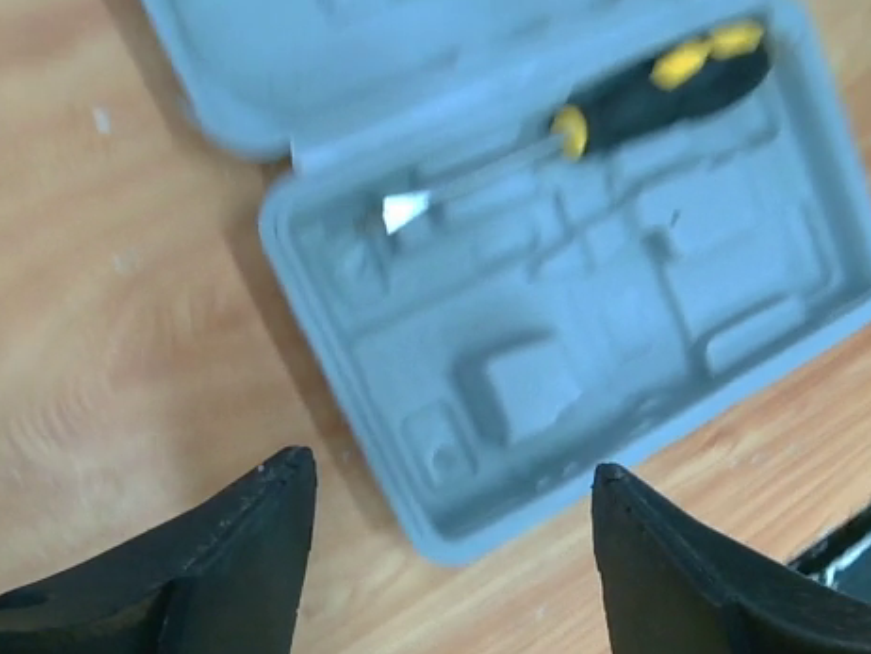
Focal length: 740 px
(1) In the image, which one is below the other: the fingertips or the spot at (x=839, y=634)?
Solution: the spot at (x=839, y=634)
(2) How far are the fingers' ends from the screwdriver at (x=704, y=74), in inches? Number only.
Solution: 6.4
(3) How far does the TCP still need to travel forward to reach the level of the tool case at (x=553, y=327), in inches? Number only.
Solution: 3.4
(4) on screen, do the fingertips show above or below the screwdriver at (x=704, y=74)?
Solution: below
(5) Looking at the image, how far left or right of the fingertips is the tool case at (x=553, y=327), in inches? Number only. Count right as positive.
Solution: 1.2
